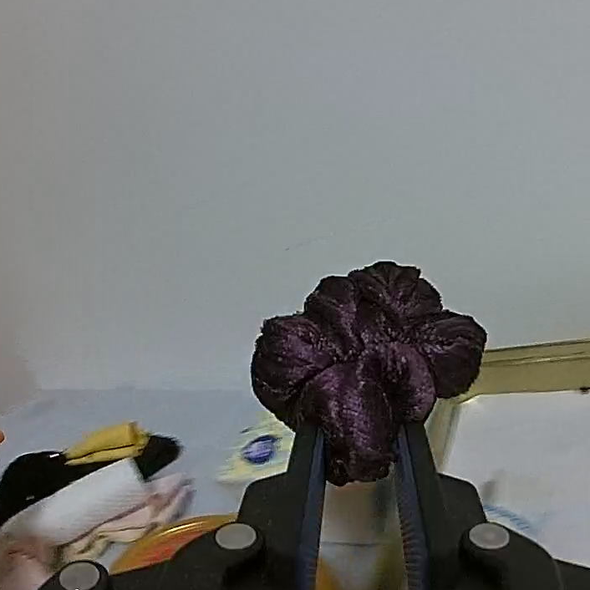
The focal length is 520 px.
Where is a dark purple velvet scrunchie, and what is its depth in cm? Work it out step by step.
Position in the image: (374, 349)
Edges: (304, 308), (422, 419)
Apparent size = sqrt((422 - 304)^2 + (419 - 308)^2) = 162 px
Physical size: about 4.2 cm
Distance from the camera = focal length * physical size / apparent size = 520 * 4.2 / 162 = 13.5 cm
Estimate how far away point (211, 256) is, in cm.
44.0
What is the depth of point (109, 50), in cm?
39.3
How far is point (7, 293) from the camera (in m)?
0.54
